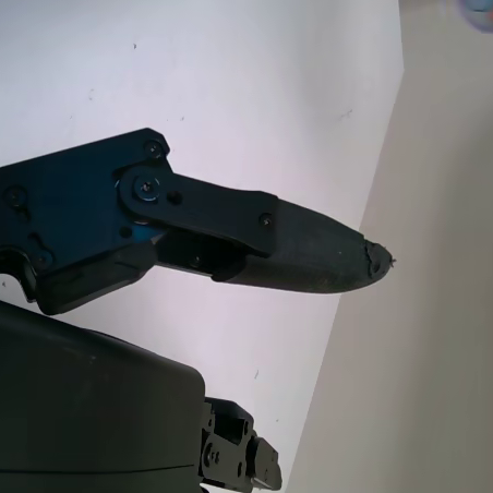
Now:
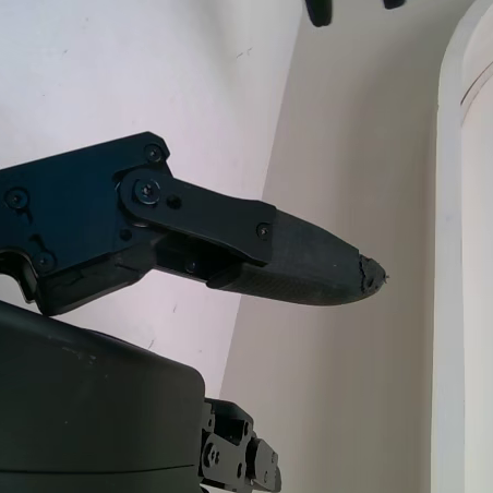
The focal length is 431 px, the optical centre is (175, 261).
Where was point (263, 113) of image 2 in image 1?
[359, 169]
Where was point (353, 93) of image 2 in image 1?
[458, 150]
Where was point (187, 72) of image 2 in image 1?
[290, 131]
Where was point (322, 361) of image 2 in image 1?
[410, 440]
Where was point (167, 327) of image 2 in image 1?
[248, 389]
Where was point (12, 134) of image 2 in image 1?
hidden
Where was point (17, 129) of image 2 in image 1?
hidden
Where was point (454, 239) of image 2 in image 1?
out of view
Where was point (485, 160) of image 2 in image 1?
out of view
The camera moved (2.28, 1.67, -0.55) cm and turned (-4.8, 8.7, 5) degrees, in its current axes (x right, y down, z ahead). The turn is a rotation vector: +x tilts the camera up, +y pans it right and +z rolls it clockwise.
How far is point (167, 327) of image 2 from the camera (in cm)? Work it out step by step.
In image 1: (248, 389)
Lens distortion: small
Corrected for the turn = (248, 389) rotated by (4.8, -8.7, -5) degrees = (190, 345)
Shift in x = 190 - 167 = 23 px
Pixels from centre = 190 - 175 = 15 px
Depth = (focal length × move right - pixels from centre × move ahead) / shift = (431 × 2.28 - 15 × (-0.55)) / 23 = (982.68 - (-8.25)) / 23 = 990.93 / 23 = 43.1 cm
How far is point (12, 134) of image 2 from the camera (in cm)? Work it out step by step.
In image 1: hidden, so can't triangulate
Depth by eye ≈ 23.3 cm
